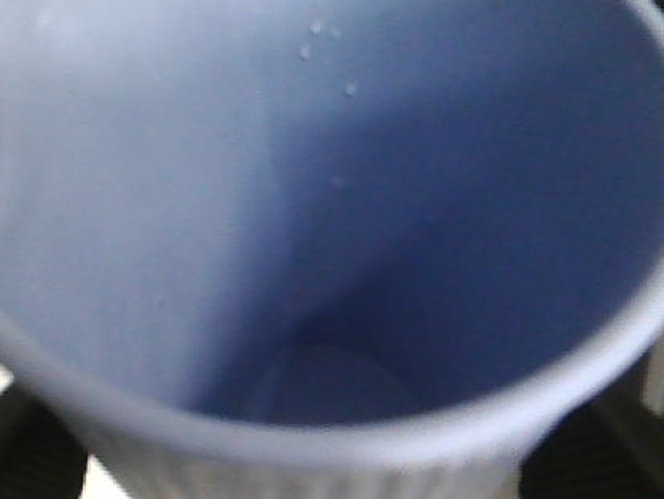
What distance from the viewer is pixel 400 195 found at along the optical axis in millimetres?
140

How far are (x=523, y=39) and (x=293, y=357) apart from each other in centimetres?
8.5

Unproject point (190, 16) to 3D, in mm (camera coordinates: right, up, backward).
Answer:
(-22, 36, -118)

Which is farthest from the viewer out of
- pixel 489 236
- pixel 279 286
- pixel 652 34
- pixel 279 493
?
pixel 279 286

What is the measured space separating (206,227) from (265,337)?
3.6cm

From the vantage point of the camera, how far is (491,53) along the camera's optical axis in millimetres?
121

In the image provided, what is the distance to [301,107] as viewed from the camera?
134 millimetres

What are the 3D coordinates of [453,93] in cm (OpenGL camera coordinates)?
(2.0, 2.6, -12.8)

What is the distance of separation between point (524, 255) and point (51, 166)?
70 millimetres

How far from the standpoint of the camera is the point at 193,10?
4.66 inches

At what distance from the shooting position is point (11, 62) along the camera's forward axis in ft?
0.296

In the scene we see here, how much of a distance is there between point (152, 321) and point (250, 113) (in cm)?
3.9

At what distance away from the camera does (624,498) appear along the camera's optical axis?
0.288 ft

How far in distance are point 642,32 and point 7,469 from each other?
8.8 centimetres

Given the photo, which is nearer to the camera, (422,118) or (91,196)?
(91,196)

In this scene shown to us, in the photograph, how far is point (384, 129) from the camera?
0.137 meters

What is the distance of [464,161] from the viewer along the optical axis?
129 mm

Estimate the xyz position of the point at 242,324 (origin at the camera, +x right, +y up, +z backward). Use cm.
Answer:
(-1.8, -1.5, -15.5)

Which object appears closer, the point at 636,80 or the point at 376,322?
the point at 636,80

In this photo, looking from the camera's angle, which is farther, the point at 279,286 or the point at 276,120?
the point at 279,286

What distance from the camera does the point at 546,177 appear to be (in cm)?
11.3

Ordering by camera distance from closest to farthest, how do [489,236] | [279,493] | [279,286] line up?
1. [279,493]
2. [489,236]
3. [279,286]

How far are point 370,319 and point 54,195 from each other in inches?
3.07
